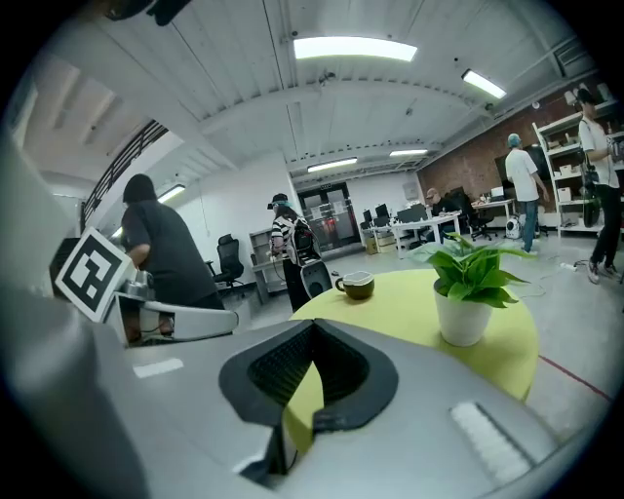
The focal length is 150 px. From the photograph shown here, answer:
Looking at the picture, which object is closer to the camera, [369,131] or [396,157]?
[369,131]

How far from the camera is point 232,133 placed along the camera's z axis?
5.767 ft

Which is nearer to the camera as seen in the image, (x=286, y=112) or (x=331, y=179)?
(x=286, y=112)

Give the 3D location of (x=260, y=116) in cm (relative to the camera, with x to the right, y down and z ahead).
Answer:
(-76.1, -188.7, 163.9)

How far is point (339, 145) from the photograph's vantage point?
2993 millimetres

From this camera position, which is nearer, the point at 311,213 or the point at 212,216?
the point at 212,216

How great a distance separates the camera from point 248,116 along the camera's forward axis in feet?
5.093

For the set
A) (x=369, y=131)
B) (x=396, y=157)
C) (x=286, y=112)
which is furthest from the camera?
(x=396, y=157)

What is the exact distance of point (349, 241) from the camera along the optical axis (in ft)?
15.265

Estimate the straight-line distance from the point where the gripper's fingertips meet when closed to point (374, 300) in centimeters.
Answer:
36.4

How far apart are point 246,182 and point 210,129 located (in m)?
1.280

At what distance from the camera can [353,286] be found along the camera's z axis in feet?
1.376

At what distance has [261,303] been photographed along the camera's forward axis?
2.340m

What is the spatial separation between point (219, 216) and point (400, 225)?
3457 millimetres

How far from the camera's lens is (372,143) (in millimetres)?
3085

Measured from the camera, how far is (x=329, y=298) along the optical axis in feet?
1.653

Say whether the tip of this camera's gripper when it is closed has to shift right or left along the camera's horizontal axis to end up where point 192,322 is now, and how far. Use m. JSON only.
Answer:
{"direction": "left", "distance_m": 0.104}

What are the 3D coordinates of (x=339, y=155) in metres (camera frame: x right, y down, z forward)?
(0.641, -2.260, 3.250)

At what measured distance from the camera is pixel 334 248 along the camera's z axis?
15.346 ft

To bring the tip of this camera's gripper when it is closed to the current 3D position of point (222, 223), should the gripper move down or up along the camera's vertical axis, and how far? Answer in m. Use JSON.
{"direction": "up", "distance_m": 0.524}

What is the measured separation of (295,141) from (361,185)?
271.5 cm

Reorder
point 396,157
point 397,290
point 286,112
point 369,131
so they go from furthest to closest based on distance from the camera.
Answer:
point 396,157, point 369,131, point 286,112, point 397,290

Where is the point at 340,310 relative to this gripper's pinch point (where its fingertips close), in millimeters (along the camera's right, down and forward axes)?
(86, 132, 301)

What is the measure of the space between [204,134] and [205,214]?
5.594 feet

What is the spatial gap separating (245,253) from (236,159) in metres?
1.885

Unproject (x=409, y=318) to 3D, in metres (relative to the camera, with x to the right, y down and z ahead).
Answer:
(0.213, 0.158, 0.274)

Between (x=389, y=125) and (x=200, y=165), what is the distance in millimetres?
3893
